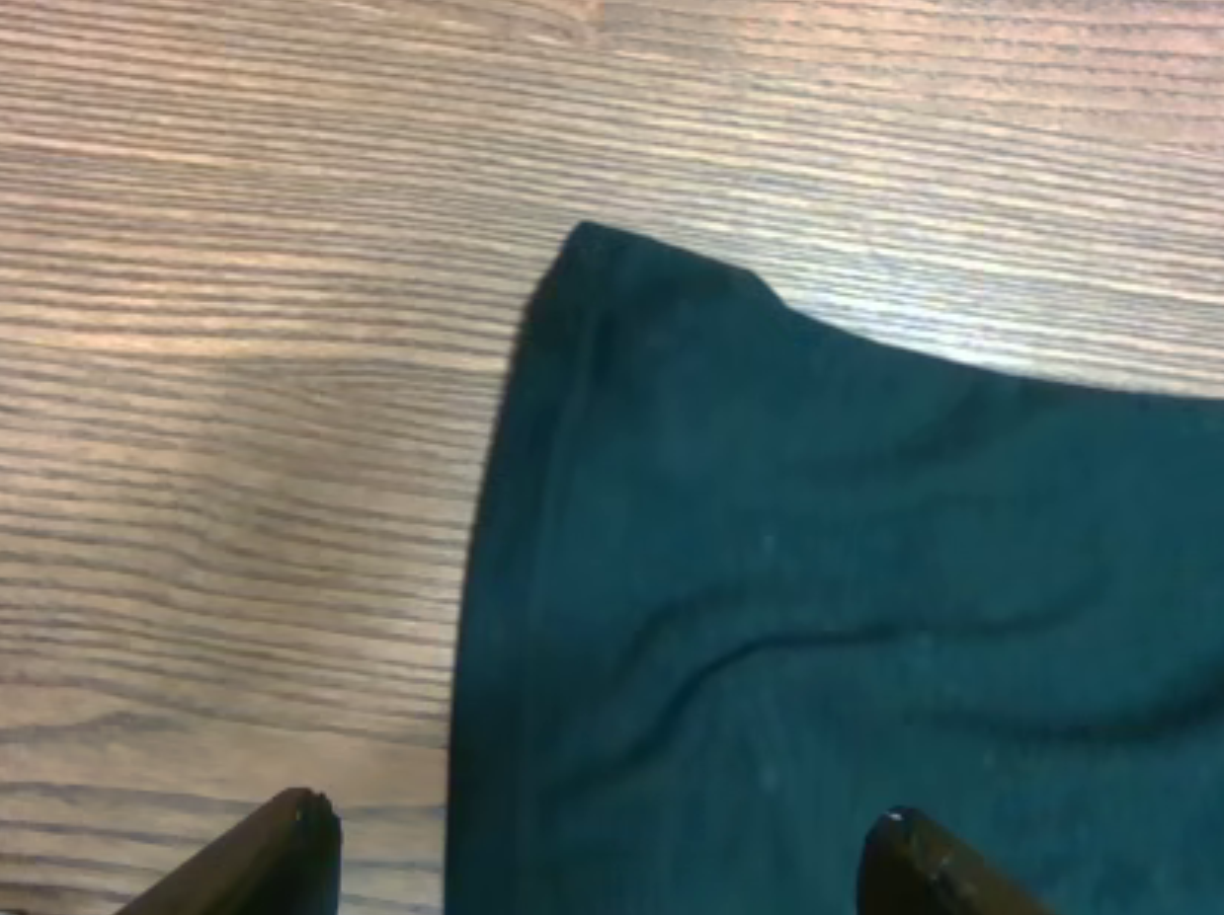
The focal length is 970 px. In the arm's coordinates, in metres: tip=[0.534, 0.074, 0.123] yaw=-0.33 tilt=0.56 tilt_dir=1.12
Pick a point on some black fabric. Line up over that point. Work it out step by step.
Black fabric: pixel (1142, 629)
Going straight down, the gripper lands at: (560, 704)
Error right in the image ≈ 0.141 m
Error up in the image ≈ 0.019 m
Image right, in the arm's axes = (cos(yaw), sin(yaw)) = (cos(-0.33), sin(-0.33)) = (0.946, -0.324)
Image up, in the arm's axes = (-sin(yaw), cos(yaw)) = (0.324, 0.946)
Move = error right · image right + error up · image up = 0.141 · (0.946, -0.324) + 0.019 · (0.324, 0.946) = (0.140, -0.028) m
New position = tip + move = (0.534, 0.074) + (0.140, -0.028) = (0.674, 0.046) m
Distance to move = √(0.140² + (-0.028)²) = 0.143 m
Lined up already (within 0.02 m)? 0.143 ≥ 0.02, so no
